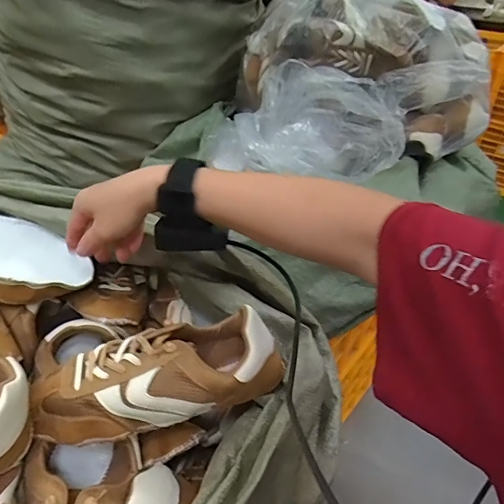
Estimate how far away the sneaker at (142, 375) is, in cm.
40.9
